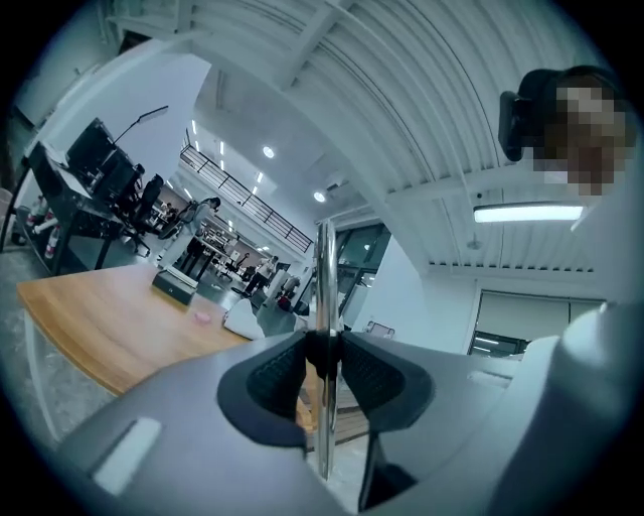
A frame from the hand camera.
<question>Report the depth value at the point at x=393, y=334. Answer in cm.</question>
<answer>Roughly 259.6 cm.</answer>
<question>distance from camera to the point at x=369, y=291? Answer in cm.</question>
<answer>Roughly 363.8 cm.</answer>
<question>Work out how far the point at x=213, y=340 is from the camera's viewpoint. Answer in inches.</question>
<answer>Roughly 23.2 in.</answer>
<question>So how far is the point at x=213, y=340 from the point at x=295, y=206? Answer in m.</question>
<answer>Roughly 7.592 m.</answer>
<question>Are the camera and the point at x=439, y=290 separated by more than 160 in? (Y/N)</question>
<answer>N.</answer>
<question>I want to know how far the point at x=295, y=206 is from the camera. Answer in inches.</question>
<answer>Roughly 295.1 in.</answer>
